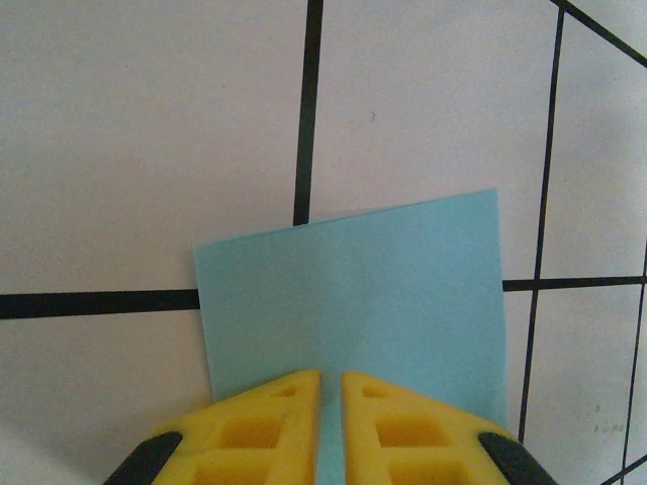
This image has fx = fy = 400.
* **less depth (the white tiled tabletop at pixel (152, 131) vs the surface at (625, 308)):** white tiled tabletop at pixel (152, 131)
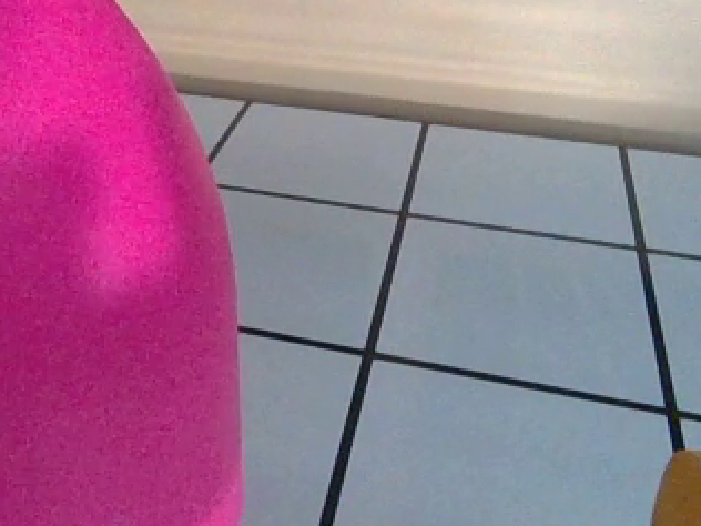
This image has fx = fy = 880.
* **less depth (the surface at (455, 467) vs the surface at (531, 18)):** surface at (455, 467)
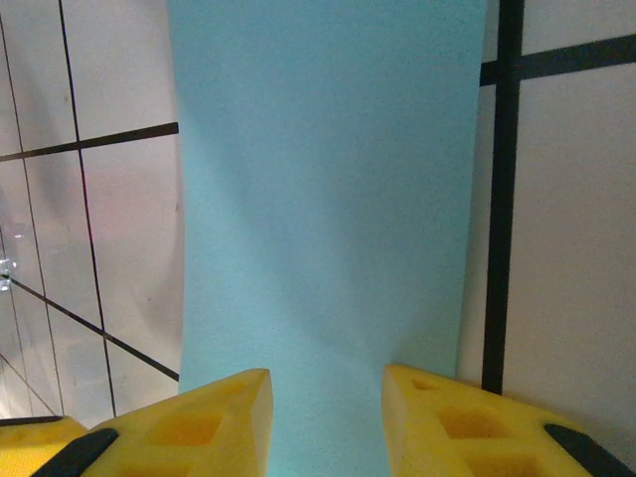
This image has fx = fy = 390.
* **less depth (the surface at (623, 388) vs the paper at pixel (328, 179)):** surface at (623, 388)
